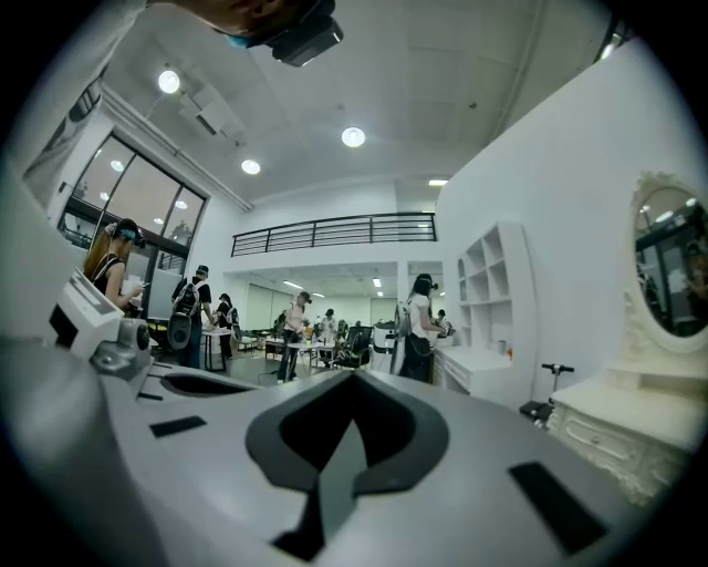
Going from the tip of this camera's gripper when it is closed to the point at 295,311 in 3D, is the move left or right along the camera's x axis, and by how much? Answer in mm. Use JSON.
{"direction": "left", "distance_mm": 1033}

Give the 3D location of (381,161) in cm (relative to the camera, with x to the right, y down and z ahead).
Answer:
(58.2, -302.4, 347.2)

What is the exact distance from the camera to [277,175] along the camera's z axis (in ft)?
12.27

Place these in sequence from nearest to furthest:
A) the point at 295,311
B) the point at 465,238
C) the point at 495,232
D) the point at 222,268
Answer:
the point at 495,232, the point at 465,238, the point at 295,311, the point at 222,268

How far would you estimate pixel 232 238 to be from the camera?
170.04 inches

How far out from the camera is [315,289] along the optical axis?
5167mm

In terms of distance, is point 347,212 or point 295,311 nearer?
point 295,311

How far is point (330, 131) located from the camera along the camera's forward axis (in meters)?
2.78

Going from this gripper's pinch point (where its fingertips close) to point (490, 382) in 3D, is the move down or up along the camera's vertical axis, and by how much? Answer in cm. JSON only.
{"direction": "down", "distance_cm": 63.8}

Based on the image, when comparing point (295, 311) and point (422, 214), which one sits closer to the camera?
point (295, 311)

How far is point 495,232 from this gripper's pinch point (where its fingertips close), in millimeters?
1751

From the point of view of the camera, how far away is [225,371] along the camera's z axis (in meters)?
2.37

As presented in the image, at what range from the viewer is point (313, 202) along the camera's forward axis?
4.23 metres

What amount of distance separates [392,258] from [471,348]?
236.8cm

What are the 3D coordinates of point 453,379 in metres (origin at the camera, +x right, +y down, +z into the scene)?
(0.898, 0.879, 1.314)

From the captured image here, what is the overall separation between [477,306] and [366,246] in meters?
2.58

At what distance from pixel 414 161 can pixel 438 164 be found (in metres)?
0.64

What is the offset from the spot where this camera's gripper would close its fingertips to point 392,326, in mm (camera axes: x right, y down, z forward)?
(547, 573, 2387)

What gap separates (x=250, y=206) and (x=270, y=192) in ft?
2.86

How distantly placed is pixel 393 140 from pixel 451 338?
407.2 centimetres

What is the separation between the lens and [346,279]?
4.64 m

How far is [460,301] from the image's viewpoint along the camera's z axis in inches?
74.89

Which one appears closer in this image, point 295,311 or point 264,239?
point 295,311

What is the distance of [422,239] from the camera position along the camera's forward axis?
11.573 ft

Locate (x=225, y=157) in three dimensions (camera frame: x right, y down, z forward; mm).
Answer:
(-3357, -3251, 2938)

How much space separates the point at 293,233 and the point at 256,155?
2228 millimetres

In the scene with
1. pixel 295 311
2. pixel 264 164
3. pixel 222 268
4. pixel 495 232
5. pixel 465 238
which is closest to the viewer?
pixel 495 232
